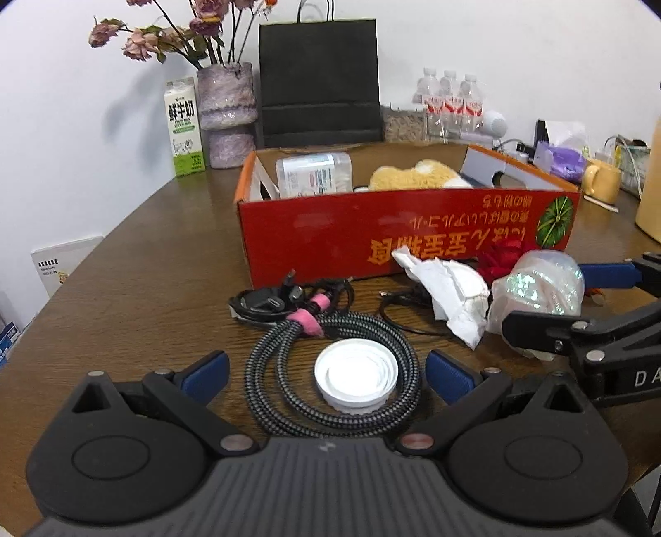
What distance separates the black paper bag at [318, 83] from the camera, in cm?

56.5 cm

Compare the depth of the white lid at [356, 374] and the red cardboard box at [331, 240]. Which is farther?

the red cardboard box

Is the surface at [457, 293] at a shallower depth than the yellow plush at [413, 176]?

yep

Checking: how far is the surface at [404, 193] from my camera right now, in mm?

201 mm

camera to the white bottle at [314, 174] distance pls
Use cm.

33.1 cm

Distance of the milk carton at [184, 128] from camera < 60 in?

yep

